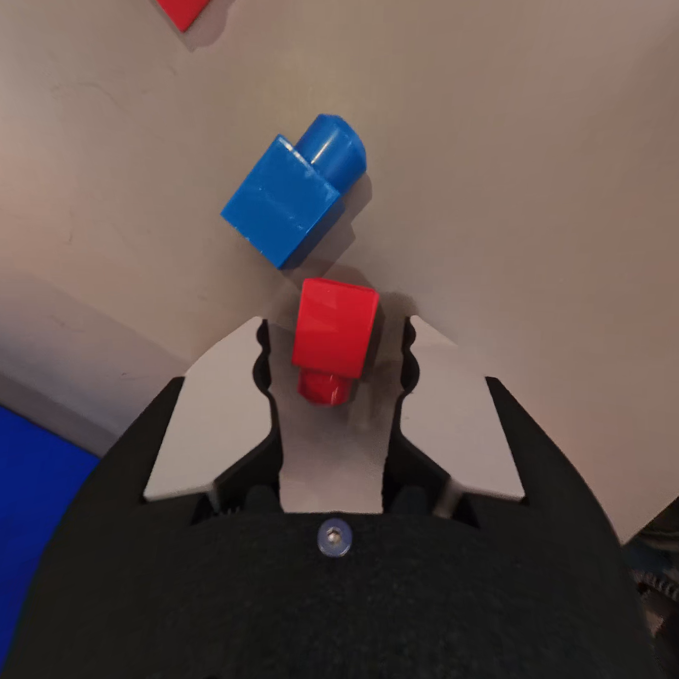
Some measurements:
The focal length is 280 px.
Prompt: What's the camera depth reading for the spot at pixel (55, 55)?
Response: 131 millimeters.

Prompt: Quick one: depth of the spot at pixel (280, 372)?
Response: 160 millimeters.

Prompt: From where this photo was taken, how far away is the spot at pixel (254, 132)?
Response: 132 millimeters.

